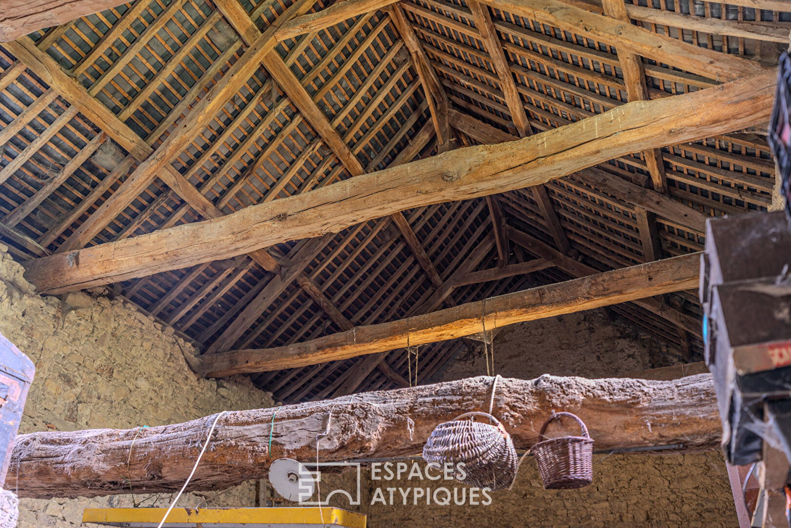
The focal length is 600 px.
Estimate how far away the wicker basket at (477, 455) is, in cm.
221.3
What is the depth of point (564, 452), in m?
2.23
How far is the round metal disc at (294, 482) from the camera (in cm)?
268.8
